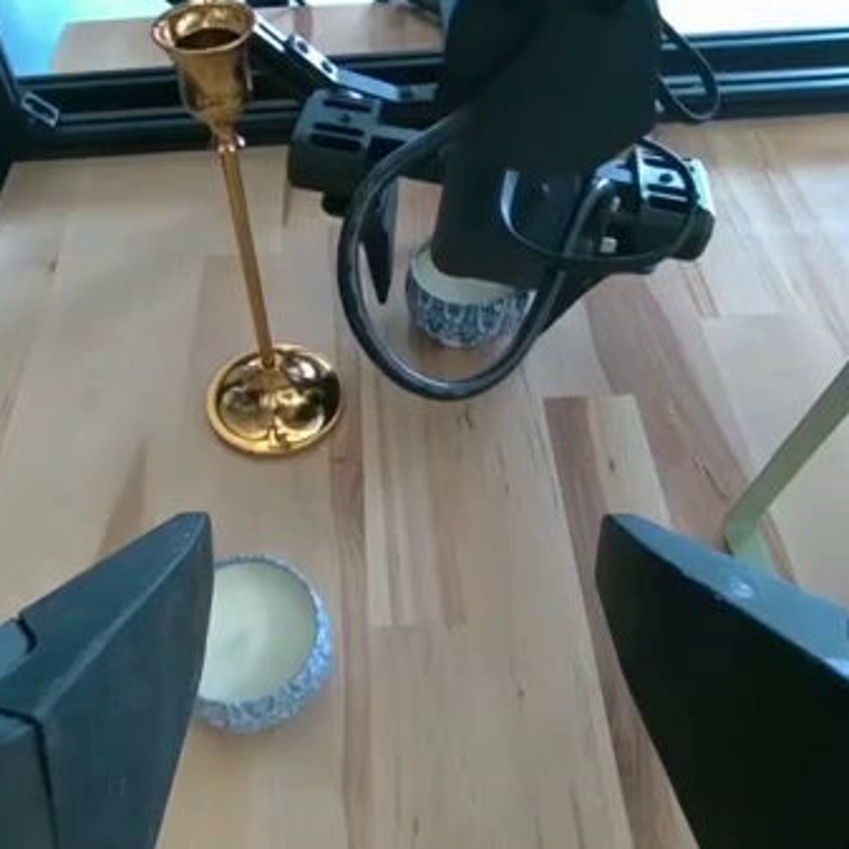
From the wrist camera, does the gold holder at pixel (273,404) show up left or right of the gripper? Left.
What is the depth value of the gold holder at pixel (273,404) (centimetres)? 38.9cm.
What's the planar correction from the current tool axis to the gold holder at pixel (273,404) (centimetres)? 4.5cm left, 8.1cm down.
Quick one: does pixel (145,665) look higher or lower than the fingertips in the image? Lower.
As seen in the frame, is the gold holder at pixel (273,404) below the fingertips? No.
